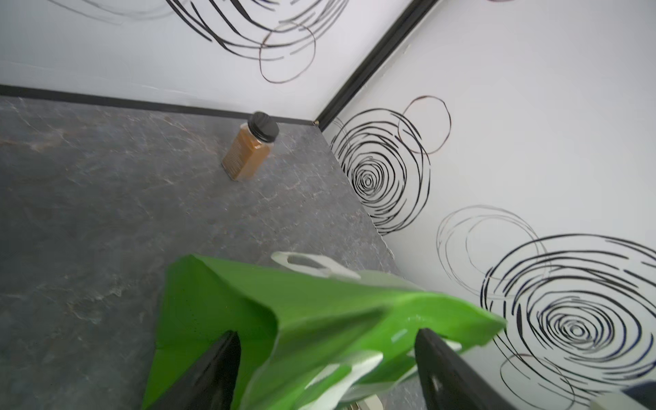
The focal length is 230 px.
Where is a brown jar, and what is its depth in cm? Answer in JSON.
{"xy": [251, 147], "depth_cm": 32.7}
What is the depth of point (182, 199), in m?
0.31
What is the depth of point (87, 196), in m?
0.24
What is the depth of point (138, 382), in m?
0.21
